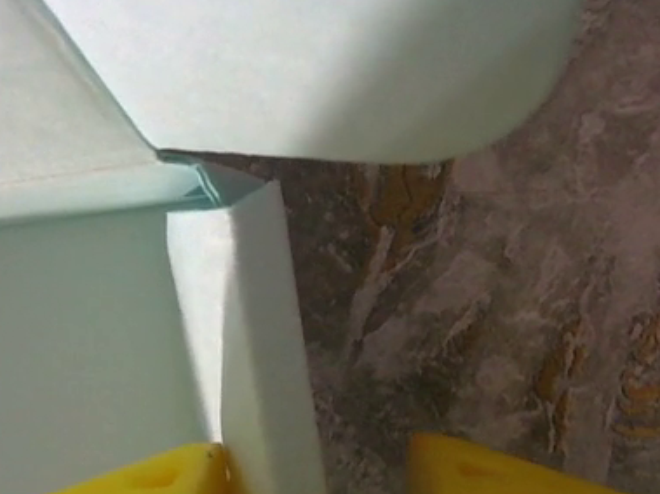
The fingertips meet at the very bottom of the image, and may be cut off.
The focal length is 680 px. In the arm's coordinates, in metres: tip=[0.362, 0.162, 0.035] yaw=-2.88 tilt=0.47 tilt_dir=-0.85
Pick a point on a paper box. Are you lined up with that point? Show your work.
Paper box: pixel (51, 313)
Where the gripper would land: (318, 471)
Offset right in the image ≈ -0.049 m
Offset up in the image ≈ 0.019 m
Image right, in the arm's axes = (cos(yaw), sin(yaw)) = (cos(-2.88), sin(-2.88)) = (-0.966, -0.259)
Image up, in the arm's axes = (-sin(yaw), cos(yaw)) = (0.259, -0.966)
Move = offset right * image right + offset up * image up = -0.049 * (-0.966, -0.259) + 0.019 * (0.259, -0.966) = (0.052, -0.006) m
New position = tip + move = (0.362, 0.162) + (0.052, -0.006) = (0.414, 0.156) m
Length of the move = sqrt(0.052^2 + (-0.006)^2) = 0.052 m
Lined up (within 0.02 m)? 0.052 >= 0.02, so no
